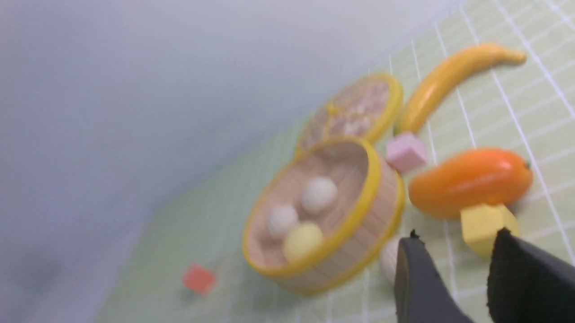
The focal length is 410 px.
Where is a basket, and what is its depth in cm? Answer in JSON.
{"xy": [358, 224], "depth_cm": 39.7}
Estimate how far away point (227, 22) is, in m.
0.72
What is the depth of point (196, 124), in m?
0.87
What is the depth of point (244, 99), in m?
0.82
